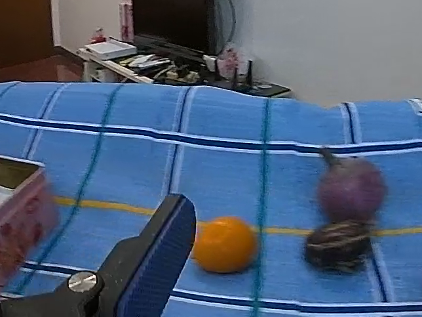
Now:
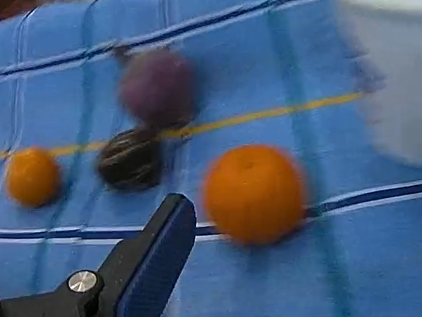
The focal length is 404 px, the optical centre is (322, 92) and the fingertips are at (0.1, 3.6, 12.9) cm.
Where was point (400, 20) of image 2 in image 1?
out of view
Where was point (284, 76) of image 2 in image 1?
out of view
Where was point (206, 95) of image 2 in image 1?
[385, 205]
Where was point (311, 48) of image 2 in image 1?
out of view
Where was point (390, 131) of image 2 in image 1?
out of view
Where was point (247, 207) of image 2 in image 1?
out of view
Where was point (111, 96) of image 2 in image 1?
[291, 189]
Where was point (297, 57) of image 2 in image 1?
out of view
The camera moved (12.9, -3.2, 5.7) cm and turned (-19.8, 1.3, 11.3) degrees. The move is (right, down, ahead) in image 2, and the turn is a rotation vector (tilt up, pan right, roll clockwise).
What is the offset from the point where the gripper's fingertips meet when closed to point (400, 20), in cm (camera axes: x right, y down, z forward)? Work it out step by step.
In image 1: out of view, so can't triangulate
Depth ≈ 14.4 cm
Right of the camera = (x - centre x) · depth / focal length = (400 - 322) · 14.4 / 404 = 2.8 cm
Down from the camera = (y - centre y) · depth / focal length = (20 - 92) · 14.4 / 404 = -2.6 cm
From the fingertips = (right, down, depth) - fingertips = (2.8, -2.6, 14.4) - (0.1, 3.6, 12.9) = (2.7, -6.2, 1.5) cm
Is that point where the fingertips would close? no
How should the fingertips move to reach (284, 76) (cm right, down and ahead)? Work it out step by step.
In image 1: out of view, so can't triangulate
Depth ≈ 26.9 cm
Right of the camera = (x - centre x) · depth / focal length = (284 - 322) · 26.9 / 404 = -2.5 cm
Down from the camera = (y - centre y) · depth / focal length = (76 - 92) · 26.9 / 404 = -1.1 cm
From the fingertips = (right, down, depth) - fingertips = (-2.5, -1.1, 26.9) - (0.1, 3.6, 12.9) = (-2.6, -4.7, 14.0) cm
Is that point where the fingertips would close? no
